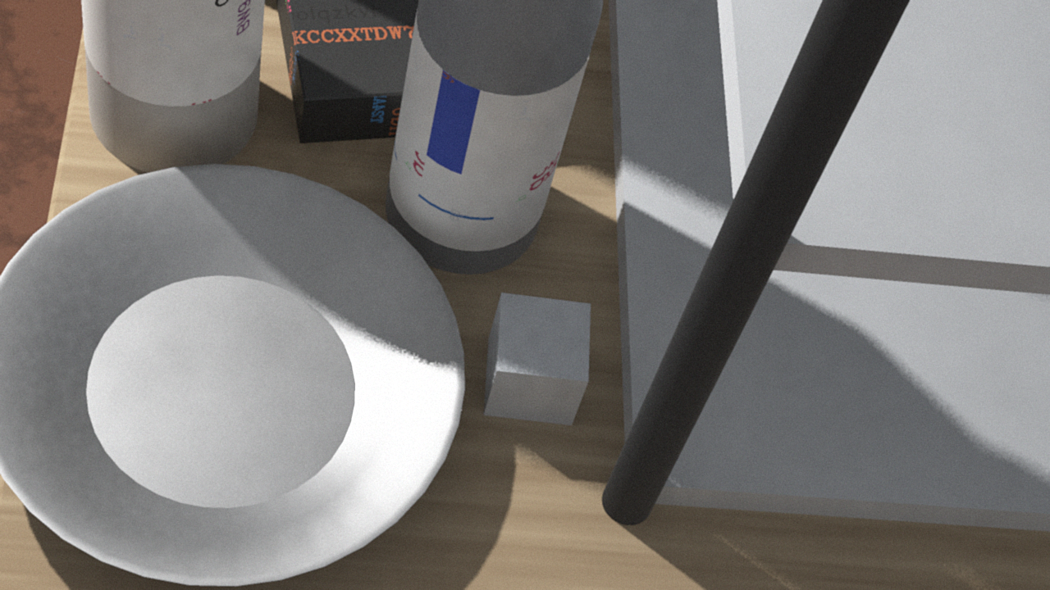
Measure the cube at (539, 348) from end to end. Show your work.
True size ≈ 4.1 cm
Opposite edges: (531, 419), (545, 298)
Size in the image = sqrt((545 - 531)^2 + (419 - 298)^2) = 122 px
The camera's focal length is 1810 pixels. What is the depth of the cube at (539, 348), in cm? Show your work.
Distance = focal length * true size / size in the image = 1810 * 4.1 / 122 = 60.8 cm
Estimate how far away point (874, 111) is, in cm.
49.9
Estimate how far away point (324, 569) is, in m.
0.568
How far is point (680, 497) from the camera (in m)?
0.595
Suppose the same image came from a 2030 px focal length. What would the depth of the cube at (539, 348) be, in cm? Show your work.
Distance = focal length * true size / size in the image = 2030 * 4.1 / 122 = 68.2 cm
